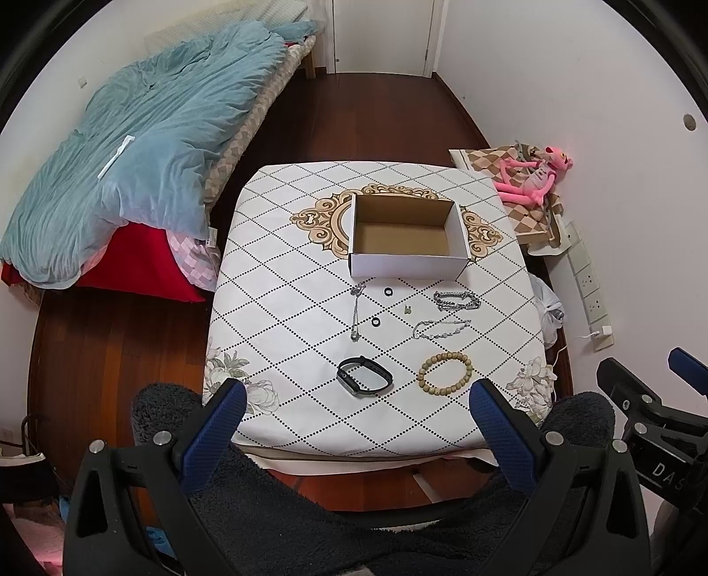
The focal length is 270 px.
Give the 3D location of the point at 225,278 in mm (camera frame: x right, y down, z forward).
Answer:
(-231, -40, 441)

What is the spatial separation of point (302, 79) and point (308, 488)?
2.711 meters

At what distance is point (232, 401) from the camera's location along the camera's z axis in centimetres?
9.7

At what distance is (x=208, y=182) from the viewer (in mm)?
552

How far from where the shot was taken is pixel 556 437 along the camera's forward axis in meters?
0.062

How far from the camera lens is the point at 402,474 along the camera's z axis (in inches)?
26.83

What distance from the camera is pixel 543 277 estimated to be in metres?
0.879

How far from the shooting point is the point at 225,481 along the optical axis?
25.4 cm

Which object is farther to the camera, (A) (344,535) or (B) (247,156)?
(B) (247,156)

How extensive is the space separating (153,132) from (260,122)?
0.445 m

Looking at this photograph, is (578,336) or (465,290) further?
(578,336)

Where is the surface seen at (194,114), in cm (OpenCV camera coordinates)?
(-40.4, -46.6, 47.2)

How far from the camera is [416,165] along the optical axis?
1.841 ft

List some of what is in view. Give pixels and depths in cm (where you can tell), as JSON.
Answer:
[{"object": "chunky silver chain bracelet", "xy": [457, 301]}, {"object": "wooden bead bracelet", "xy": [445, 371]}, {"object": "thin silver necklace", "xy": [356, 313]}, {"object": "black smart band", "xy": [364, 381]}, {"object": "empty white cardboard box", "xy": [407, 235], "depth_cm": 47.4}, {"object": "table", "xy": [283, 310], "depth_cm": 41.7}]

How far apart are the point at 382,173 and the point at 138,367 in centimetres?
108.0

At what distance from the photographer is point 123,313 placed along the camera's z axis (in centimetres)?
87.2

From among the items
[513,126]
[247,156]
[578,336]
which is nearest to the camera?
[578,336]

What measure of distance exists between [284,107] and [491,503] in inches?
83.74
